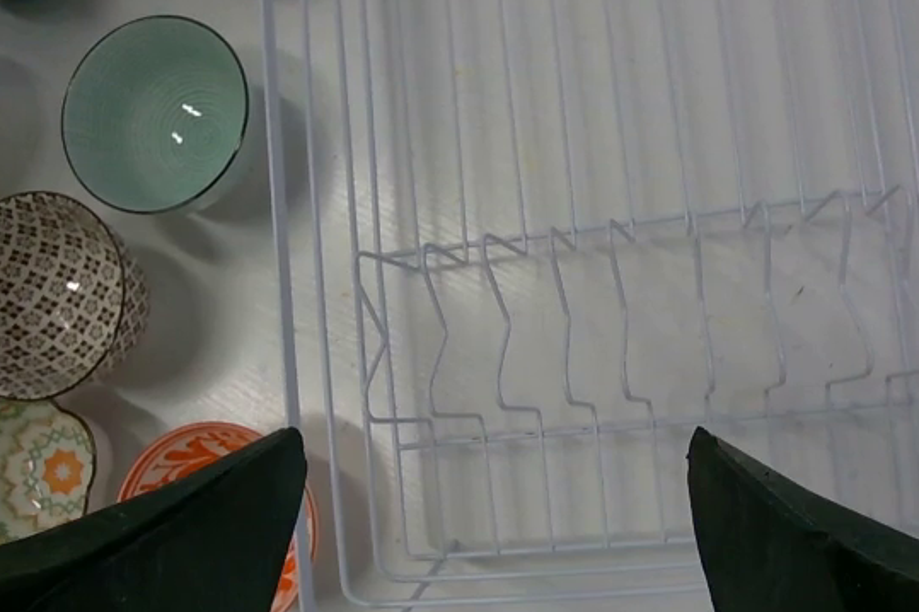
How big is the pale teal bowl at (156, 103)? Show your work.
Physical size ~ 11.0 cm
Edges: (155, 17), (155, 212)
Size in pixels = 212 - 17 = 195 px
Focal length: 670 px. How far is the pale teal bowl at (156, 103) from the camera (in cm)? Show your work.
Distance from the camera = focal length * physical size / size in pixels = 670 * 11.0 / 195 = 37.8 cm
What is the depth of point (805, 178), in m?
0.374
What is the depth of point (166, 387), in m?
0.418
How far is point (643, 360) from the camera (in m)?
0.380
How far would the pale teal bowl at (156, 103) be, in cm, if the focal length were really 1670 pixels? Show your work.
Distance from the camera = focal length * physical size / size in pixels = 1670 * 11.0 / 195 = 94.2 cm
